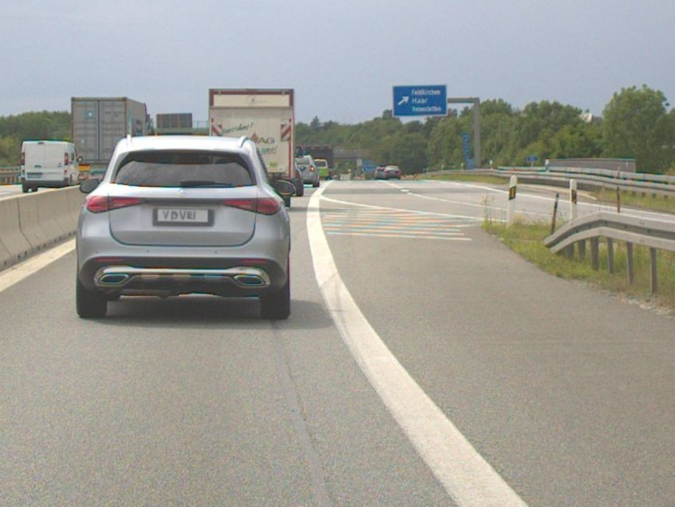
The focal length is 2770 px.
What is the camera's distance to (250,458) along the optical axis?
1355 centimetres

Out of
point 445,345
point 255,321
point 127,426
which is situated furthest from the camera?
point 255,321

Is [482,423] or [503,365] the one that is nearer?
[482,423]

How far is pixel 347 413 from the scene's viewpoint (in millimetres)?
15835

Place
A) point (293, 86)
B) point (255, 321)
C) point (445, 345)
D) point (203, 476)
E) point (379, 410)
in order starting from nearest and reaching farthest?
point (203, 476) → point (379, 410) → point (445, 345) → point (255, 321) → point (293, 86)

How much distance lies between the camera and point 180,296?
2315 cm

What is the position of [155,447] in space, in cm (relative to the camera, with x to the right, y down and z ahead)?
(-92, 97, 1390)

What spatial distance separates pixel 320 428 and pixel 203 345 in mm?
5802

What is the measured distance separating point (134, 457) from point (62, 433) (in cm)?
111

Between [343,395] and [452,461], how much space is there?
3.63 m

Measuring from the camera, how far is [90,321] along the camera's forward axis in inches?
930

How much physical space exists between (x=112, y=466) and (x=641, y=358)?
7768 mm

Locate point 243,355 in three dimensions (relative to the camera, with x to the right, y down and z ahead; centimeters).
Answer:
(-68, 73, 1992)

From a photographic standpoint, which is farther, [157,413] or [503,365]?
[503,365]

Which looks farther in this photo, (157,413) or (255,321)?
(255,321)

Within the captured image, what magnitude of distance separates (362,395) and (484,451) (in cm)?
323

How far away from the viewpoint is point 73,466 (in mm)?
13055

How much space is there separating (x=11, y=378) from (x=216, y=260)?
5002mm

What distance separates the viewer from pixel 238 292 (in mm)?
23027

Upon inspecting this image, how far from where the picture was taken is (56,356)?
773 inches

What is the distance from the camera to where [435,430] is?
14.9 meters

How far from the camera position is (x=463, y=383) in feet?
58.5

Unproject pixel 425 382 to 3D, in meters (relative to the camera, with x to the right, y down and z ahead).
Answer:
(0.56, 0.83, 17.90)
